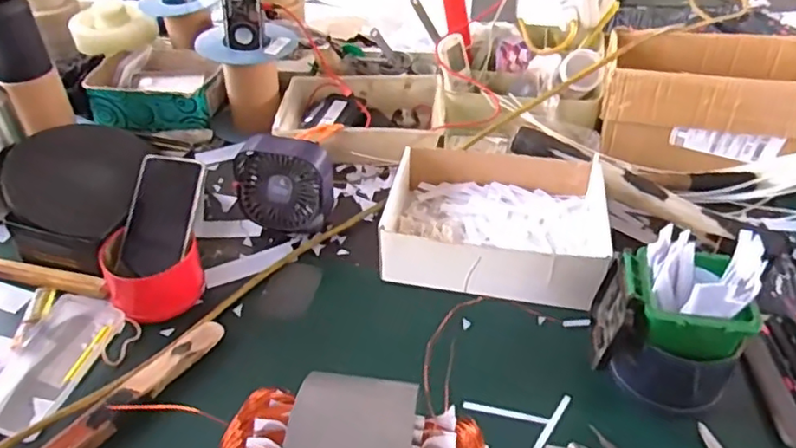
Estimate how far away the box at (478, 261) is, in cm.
71.9
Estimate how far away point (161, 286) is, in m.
0.65
